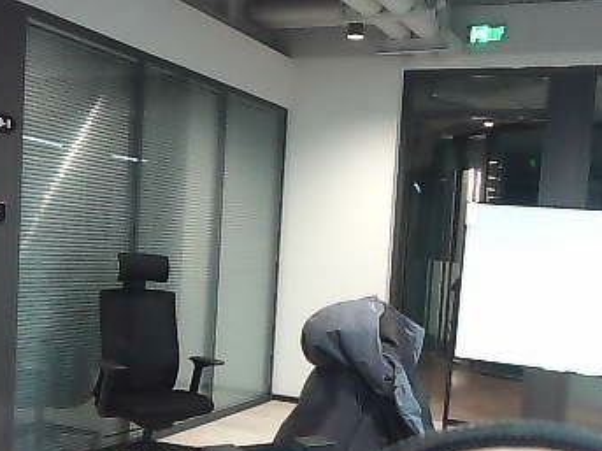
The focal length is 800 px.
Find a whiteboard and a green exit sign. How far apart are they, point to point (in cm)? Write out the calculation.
Whiteboard: pixel (569, 290), depth ≈ 295.2 cm
Green exit sign: pixel (483, 34), depth ≈ 454.9 cm
Offset across the image ≈ 148.6 cm
Depth offset = 454.9 − 295.2 = 159.7 cm
Straight-line distance = √(offset across the image² + depth offset²) = √(148.6² + 159.7²) = 218.1 cm
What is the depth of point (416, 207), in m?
5.018
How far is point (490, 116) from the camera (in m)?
4.841
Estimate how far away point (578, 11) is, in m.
4.406
